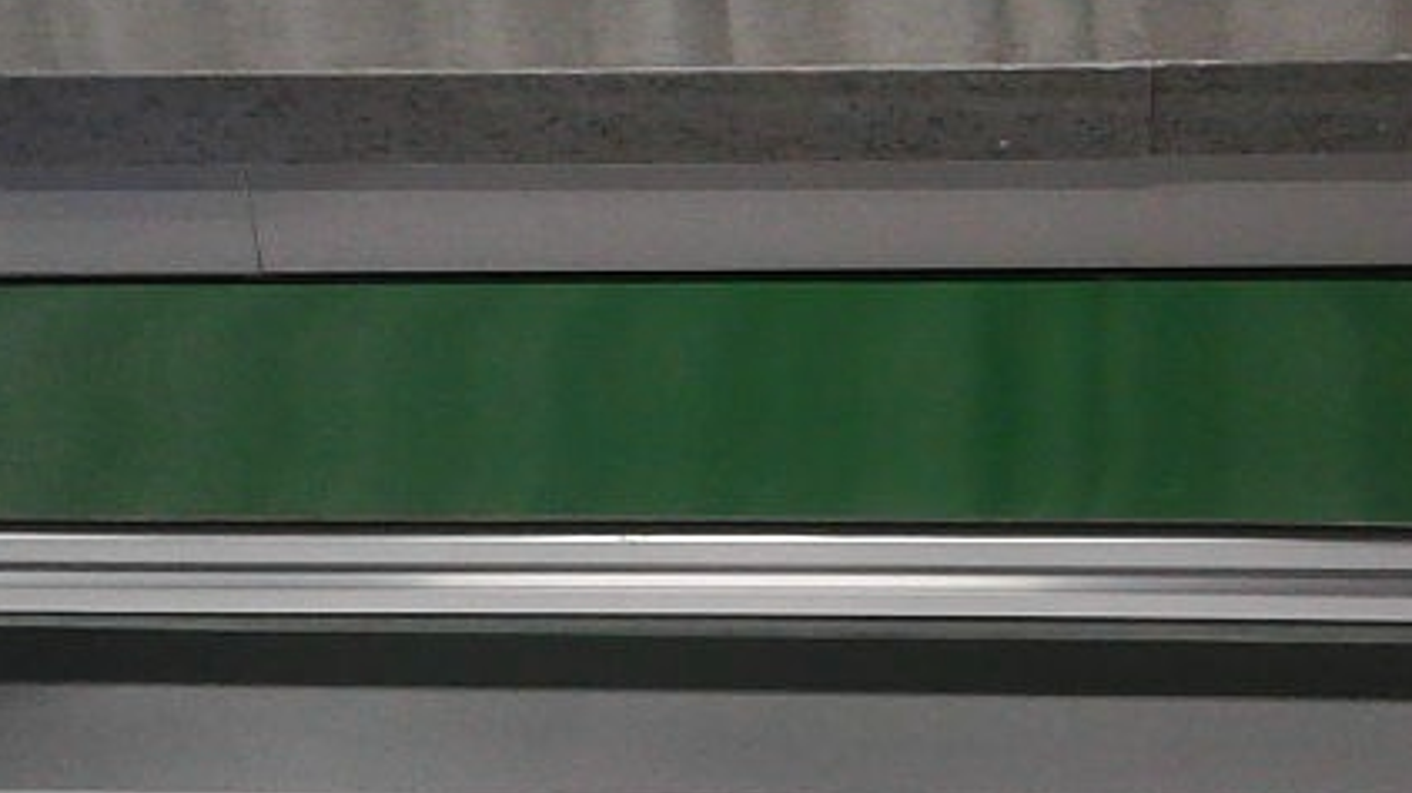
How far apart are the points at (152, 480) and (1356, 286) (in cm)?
32.2
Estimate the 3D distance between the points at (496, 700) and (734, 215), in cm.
31.9
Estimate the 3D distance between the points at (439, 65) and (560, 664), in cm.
32.0
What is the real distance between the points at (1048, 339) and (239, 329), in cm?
22.8
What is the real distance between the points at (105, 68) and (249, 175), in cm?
6.7
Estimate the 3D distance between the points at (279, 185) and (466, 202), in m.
0.080
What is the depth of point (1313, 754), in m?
0.391
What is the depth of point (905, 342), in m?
0.449
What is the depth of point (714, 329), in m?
0.461
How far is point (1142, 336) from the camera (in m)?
0.453
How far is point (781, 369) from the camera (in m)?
0.435
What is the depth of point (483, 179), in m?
0.687
